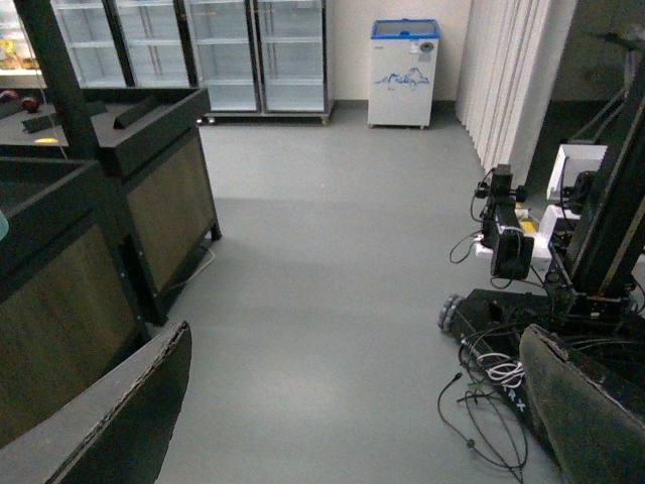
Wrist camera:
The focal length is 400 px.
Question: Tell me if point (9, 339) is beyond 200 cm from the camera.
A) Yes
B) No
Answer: B

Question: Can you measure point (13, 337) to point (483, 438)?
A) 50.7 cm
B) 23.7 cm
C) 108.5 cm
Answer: C

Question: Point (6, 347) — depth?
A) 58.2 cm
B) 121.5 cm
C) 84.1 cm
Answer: C

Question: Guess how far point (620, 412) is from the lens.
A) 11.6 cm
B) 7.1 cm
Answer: B

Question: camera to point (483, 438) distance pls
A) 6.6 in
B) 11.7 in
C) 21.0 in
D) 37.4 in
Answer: D

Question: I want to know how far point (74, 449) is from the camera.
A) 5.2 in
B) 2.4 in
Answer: B

